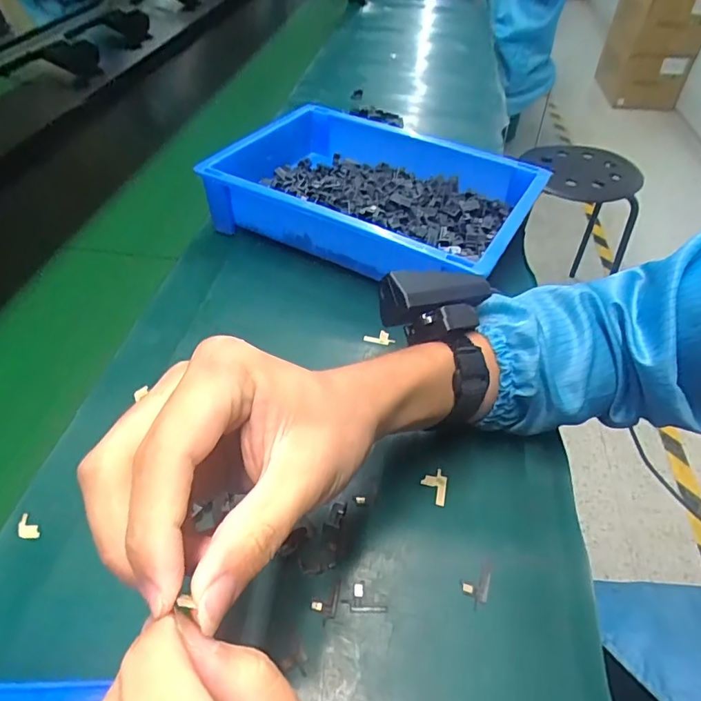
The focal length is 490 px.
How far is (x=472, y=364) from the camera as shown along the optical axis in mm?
297

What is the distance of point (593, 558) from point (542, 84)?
6.083ft

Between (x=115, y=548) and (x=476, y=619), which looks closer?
(x=115, y=548)

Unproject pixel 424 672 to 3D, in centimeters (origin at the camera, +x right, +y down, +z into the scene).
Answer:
(3.9, 17.1, 26.1)

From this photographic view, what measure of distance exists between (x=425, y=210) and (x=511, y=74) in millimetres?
1493

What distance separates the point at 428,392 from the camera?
278mm

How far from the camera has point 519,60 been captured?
1686 mm

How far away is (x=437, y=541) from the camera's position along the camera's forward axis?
1.015 feet

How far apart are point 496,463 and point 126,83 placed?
47.13 inches

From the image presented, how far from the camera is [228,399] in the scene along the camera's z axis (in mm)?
184

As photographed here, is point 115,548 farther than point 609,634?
No

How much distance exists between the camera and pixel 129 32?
1138mm

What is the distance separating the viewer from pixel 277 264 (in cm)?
49.7

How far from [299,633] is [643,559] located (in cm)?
100.9

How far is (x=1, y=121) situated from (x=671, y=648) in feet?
4.522

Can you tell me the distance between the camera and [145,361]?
40.1 cm

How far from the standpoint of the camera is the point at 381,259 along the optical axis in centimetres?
44.0

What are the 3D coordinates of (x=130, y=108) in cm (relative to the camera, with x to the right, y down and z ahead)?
(-53.0, -58.1, 117.7)

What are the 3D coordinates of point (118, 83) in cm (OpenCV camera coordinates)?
(-52.5, -60.4, 110.8)

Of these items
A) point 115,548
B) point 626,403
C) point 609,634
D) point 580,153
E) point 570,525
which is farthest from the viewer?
point 580,153

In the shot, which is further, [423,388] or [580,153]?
[580,153]

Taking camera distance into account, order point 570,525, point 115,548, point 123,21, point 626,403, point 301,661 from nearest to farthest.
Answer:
point 115,548
point 301,661
point 570,525
point 626,403
point 123,21

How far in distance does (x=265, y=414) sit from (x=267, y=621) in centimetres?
14.6
